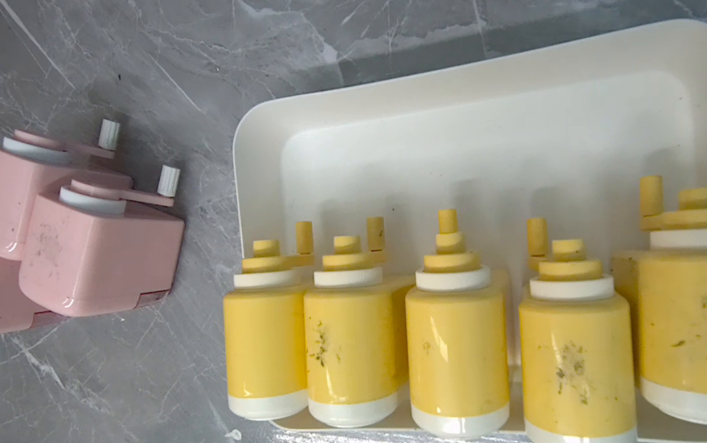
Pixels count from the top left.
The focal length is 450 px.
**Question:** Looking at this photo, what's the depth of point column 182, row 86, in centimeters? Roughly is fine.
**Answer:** About 36cm.

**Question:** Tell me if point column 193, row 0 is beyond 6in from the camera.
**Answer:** Yes.

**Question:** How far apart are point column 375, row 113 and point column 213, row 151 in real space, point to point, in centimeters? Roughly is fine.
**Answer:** About 13cm.

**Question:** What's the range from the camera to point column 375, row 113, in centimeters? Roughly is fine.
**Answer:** About 29cm.

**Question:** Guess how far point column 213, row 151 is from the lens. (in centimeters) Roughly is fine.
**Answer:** About 35cm.

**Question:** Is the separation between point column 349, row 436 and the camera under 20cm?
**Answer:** No.

